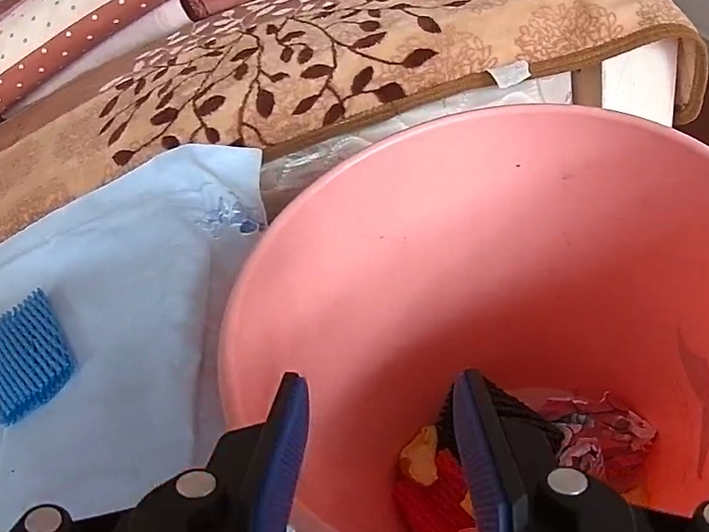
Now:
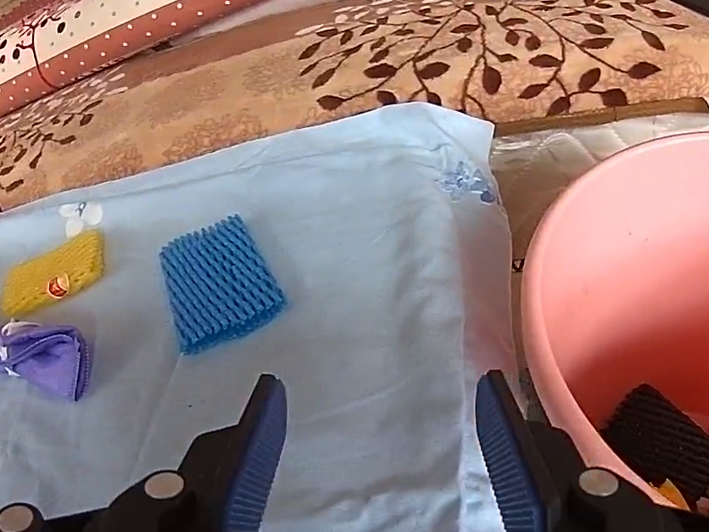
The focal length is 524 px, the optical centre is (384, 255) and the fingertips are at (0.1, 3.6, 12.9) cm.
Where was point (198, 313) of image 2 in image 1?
[9, 387]
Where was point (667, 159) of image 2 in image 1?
[402, 153]
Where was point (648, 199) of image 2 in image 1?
[391, 200]
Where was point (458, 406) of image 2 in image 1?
[192, 445]
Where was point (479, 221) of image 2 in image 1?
[238, 254]
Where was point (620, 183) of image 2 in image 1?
[351, 189]
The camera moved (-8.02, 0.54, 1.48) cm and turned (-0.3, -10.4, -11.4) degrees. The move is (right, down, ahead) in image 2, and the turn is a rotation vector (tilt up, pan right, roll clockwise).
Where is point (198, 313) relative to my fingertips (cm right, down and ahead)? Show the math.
Match in image 1: (9, 387)
Lens distortion: too large to triangulate
Estimated depth ≈ 25.1 cm
Right of the camera ≈ -9.3 cm
Down from the camera ≈ 2.9 cm
From the fingertips = (right, down, depth) - fingertips = (-9.3, 2.9, 25.1) - (0.1, 3.6, 12.9) = (-9.4, -0.7, 12.2) cm
If I closed now, would that point be between the fingertips? no
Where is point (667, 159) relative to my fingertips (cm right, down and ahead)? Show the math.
Match in image 1: (402, 153)
Lens distortion: too large to triangulate
Estimated depth ≈ 23.4 cm
Right of the camera ≈ 14.3 cm
Down from the camera ≈ -4.9 cm
From the fingertips = (right, down, depth) - fingertips = (14.3, -4.9, 23.4) - (0.1, 3.6, 12.9) = (14.2, -8.5, 10.5) cm
If I closed now, would that point be between the fingertips? no
